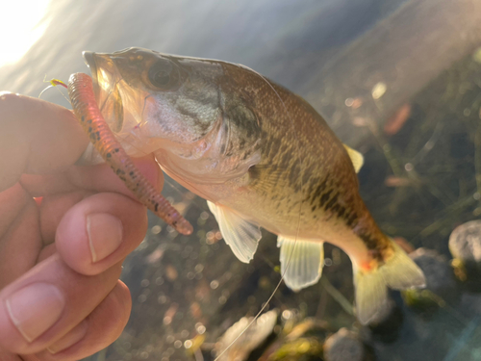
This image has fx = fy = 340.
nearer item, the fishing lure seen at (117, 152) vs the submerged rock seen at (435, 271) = The fishing lure
